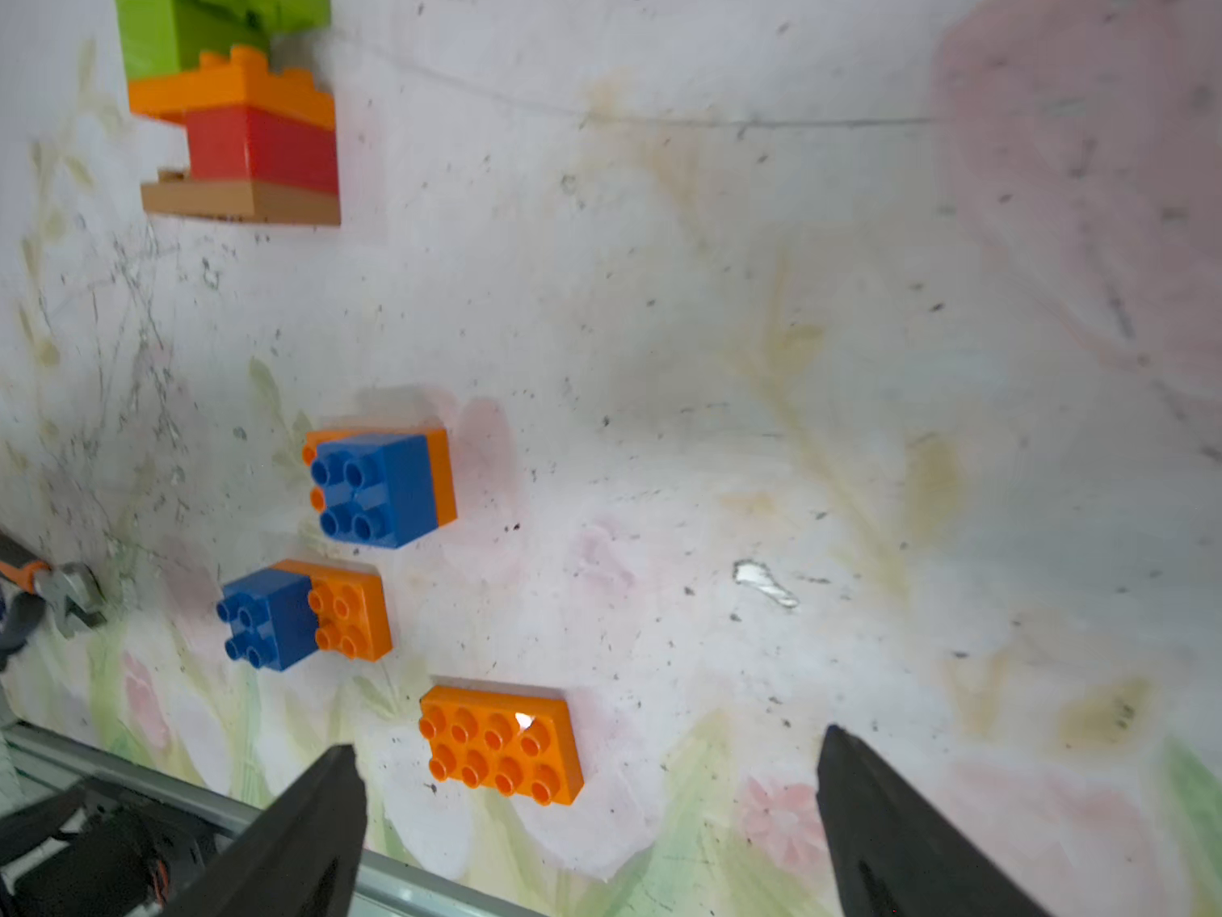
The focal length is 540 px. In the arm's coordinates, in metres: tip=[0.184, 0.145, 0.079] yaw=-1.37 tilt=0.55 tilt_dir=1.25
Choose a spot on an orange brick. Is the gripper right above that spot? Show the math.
Orange brick: at (442, 475)
Spot straight below the gripper: (706, 604)
Gap right in the image ~ -0.093 m
Gap up in the image ~ 0.026 m
Image right, in the arm's axes = (cos(yaw), sin(yaw)) = (cos(-1.37), sin(-1.37)) = (0.199, -0.980)
Image up, in the arm's axes = (-sin(yaw), cos(yaw)) = (0.980, 0.199)
Move = gap right * image right + gap up * image up = -0.093 * (0.199, -0.980) + 0.026 * (0.980, 0.199) = (0.007, 0.096) m
Target = tip + move = (0.184, 0.145) + (0.007, 0.096) = (0.191, 0.241) m
Length of the move = sqrt(0.007**2 + 0.096**2) = 0.096 m
Lined up (within 0.02 m)? 0.096 >= 0.02, so no
